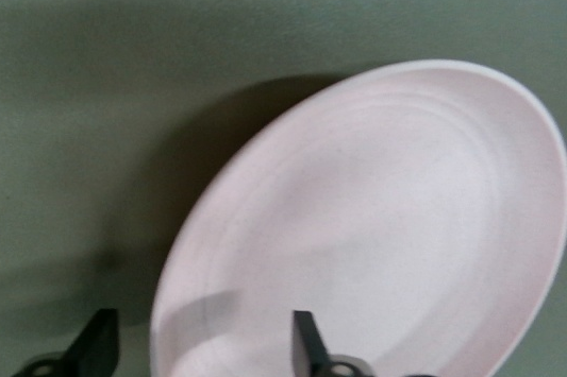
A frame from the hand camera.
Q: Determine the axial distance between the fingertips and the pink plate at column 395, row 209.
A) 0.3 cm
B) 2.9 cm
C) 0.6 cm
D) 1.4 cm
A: B) 2.9 cm
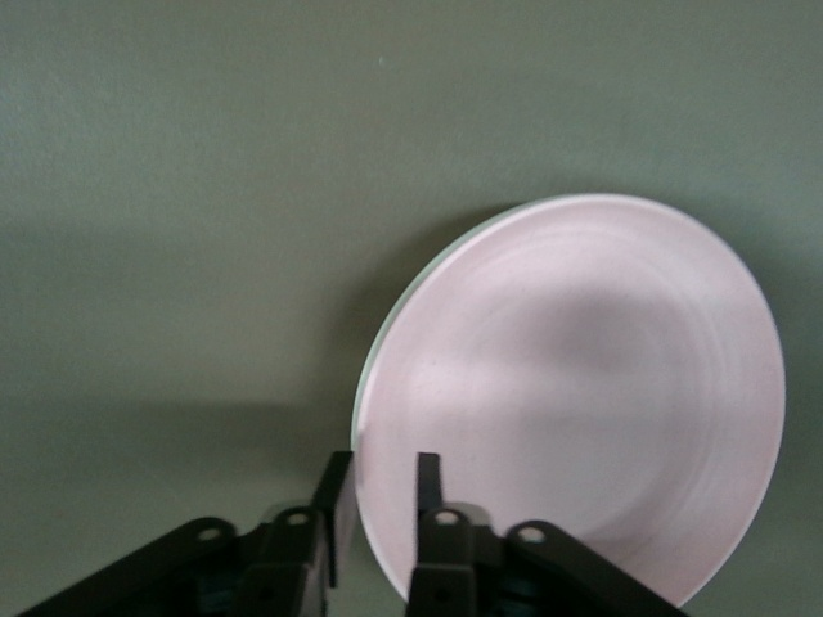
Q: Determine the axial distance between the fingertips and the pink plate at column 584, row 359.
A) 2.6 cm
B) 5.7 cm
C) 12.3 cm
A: B) 5.7 cm
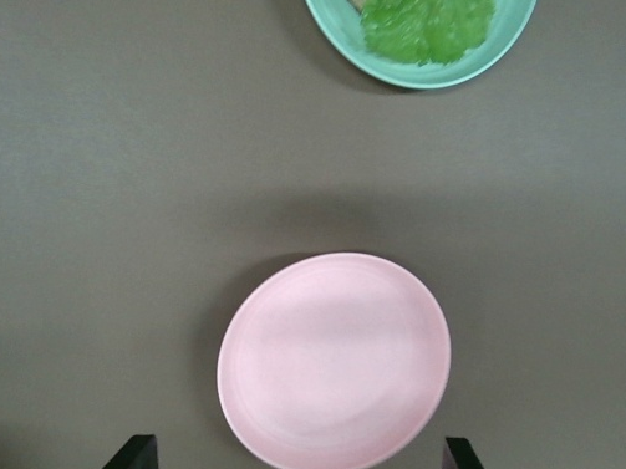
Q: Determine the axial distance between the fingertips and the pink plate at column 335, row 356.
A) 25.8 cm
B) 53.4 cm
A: A) 25.8 cm
